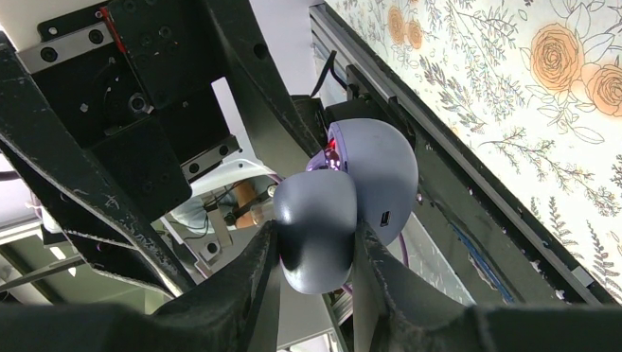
Looking at the spot at pixel (318, 64) and the spot at pixel (501, 16), the one further back is the spot at pixel (318, 64).
The front-to-back separation from the spot at pixel (269, 260) back to the spot at pixel (72, 204) is seven centimetres.
Looking at the spot at pixel (434, 18) and the spot at pixel (596, 236), what sits nearer the lens is the spot at pixel (596, 236).
From the spot at pixel (318, 64) to the spot at pixel (72, 204) it is sixty-eight centimetres.
The spot at pixel (48, 70) has a depth from the camera of seventeen centimetres.
The straight-line distance between the spot at pixel (501, 16) and the spot at pixel (269, 260) is twenty-five centimetres.
From the spot at pixel (434, 18) to the spot at pixel (596, 236) it is twenty-one centimetres.
